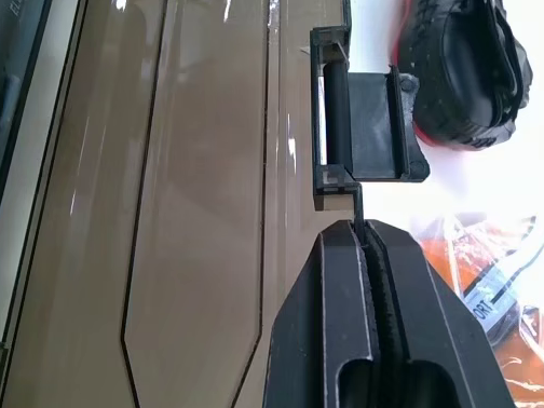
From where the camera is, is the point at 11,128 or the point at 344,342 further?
the point at 11,128

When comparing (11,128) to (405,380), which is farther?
(11,128)

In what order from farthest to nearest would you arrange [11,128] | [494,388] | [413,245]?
1. [11,128]
2. [413,245]
3. [494,388]

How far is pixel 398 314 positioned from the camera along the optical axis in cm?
6.2

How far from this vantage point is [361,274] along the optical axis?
0.069 m

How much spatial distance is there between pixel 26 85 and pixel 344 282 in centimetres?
12.9

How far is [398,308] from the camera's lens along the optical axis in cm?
6.3

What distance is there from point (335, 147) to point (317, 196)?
0.55 inches

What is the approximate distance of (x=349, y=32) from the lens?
4.84 inches

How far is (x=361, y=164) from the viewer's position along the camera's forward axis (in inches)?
4.30

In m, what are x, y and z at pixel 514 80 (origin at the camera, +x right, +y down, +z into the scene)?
(0.220, -0.113, 0.375)

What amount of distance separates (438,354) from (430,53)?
0.390 m

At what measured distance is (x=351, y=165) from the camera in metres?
0.109

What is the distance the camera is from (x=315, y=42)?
12.2 cm

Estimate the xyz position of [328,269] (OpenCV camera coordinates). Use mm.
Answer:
(10, 11, 70)

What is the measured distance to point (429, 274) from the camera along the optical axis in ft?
0.228

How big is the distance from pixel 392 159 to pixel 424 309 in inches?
2.20

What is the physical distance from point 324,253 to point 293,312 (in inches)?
0.51

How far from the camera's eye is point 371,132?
0.113 metres

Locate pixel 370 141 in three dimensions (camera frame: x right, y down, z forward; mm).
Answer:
(26, -16, 112)

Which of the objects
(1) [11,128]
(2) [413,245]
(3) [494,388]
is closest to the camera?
(3) [494,388]
